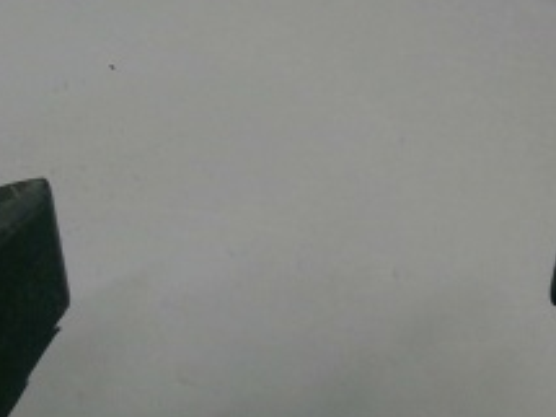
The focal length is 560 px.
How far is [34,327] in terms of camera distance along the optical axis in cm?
8.1

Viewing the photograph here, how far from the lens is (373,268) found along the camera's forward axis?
157mm

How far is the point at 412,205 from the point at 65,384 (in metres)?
0.112

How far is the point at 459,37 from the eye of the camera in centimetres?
25.7

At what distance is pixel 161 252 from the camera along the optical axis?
0.507 feet

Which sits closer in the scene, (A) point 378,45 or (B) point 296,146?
(B) point 296,146

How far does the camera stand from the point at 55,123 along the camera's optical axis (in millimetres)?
191

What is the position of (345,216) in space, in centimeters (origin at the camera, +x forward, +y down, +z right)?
(17.1, 0.3, 2.0)

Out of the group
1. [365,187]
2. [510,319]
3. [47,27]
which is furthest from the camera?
[47,27]

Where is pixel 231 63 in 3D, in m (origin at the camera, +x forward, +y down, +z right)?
(0.226, -0.057, -0.018)

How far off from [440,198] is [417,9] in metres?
0.133

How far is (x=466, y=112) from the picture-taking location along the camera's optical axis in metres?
0.215

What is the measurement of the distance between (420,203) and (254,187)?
2.07 inches

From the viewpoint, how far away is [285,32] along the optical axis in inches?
9.77

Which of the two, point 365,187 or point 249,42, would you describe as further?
point 249,42

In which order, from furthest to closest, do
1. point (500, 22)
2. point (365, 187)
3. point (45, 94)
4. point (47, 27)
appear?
1. point (500, 22)
2. point (47, 27)
3. point (45, 94)
4. point (365, 187)

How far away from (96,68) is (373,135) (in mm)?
107

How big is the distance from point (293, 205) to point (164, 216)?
3.9 cm

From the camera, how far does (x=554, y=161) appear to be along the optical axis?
198 mm

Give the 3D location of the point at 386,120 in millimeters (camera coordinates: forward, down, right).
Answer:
(208, -32, 40)

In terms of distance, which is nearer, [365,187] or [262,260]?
[262,260]

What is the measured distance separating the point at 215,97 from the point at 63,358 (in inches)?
4.46

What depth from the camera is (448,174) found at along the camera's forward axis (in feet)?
0.619
